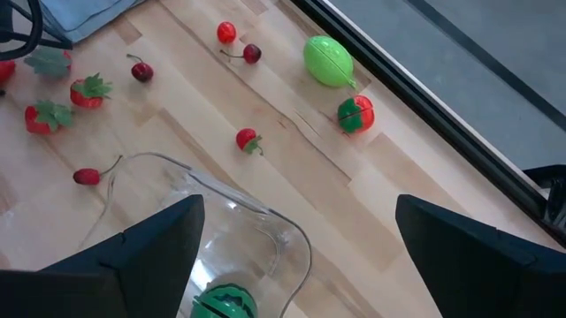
Which gripper-frame move puts the fingers right at the grey cloth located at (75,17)? -> 265 mm to the left / 94 mm up / 294 mm forward.
The gripper must shift which way to line up with the red round fruit located at (356,116), left or right? -> Right.
Figure out whether the strawberry located at (89,88) lies left or right of the hand. -> Left.
remaining TCP advance to the red round fruit located at (356,116)? -> Roughly 224 mm.
What is the up/down distance the TCP must travel in the tool frame to align with the strawberry located at (89,88)? -> 16 mm up.
I need the approach-axis distance from the fingertips to the strawberry located at (89,88). -> Roughly 225 mm.
